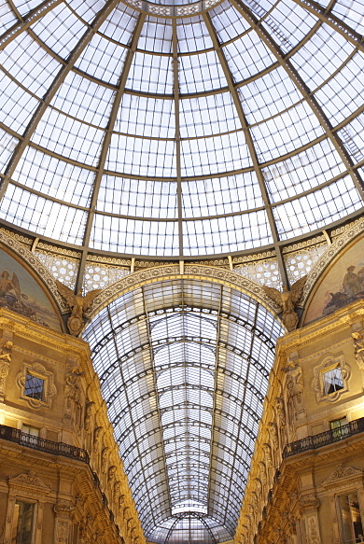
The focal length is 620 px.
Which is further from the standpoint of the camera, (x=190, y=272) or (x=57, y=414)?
(x=190, y=272)

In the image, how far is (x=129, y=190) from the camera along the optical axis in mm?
43112

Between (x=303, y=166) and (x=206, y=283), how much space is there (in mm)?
10325

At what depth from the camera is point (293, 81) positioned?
38.9 meters

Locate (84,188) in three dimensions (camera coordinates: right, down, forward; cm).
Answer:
(-652, -558, 4206)

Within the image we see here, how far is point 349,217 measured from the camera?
127 feet

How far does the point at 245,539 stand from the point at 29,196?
154ft

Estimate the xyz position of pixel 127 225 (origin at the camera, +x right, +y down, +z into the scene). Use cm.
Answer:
(-375, -317, 4310)

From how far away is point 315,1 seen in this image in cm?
3638

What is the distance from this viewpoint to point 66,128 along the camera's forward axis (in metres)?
40.3

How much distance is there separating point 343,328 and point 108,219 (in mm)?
17348

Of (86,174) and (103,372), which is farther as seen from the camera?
(103,372)

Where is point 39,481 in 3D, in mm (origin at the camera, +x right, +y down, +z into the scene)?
(-7135, 10532, 30691)

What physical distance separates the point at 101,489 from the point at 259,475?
51.5ft

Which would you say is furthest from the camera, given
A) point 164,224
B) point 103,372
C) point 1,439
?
point 103,372

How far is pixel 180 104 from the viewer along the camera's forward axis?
41.7 meters

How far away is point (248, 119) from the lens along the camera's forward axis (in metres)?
41.5

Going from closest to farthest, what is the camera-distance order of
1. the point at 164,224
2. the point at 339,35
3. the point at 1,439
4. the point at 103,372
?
the point at 1,439 < the point at 339,35 < the point at 164,224 < the point at 103,372

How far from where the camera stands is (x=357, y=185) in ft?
125

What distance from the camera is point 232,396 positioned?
2455 inches

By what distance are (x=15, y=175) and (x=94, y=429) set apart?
17.5 meters

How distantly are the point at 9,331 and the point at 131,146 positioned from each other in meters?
15.6

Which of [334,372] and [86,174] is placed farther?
[86,174]
